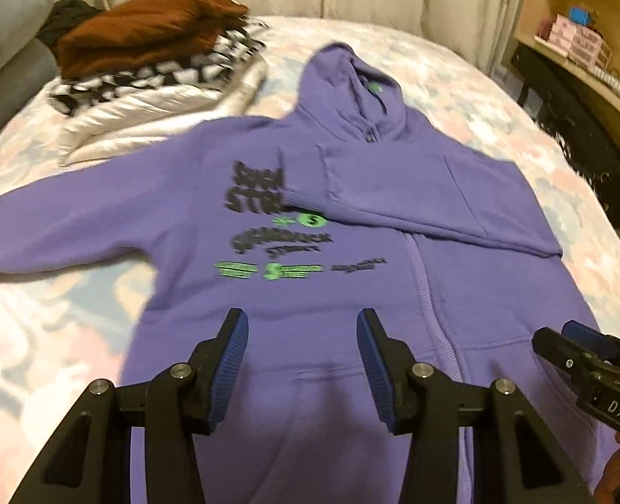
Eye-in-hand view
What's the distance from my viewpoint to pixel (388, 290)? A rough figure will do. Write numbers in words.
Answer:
twenty-four centimetres
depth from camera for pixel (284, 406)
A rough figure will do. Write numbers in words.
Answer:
seventeen centimetres
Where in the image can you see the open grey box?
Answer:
can't see any open grey box
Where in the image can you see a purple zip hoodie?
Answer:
(405, 279)
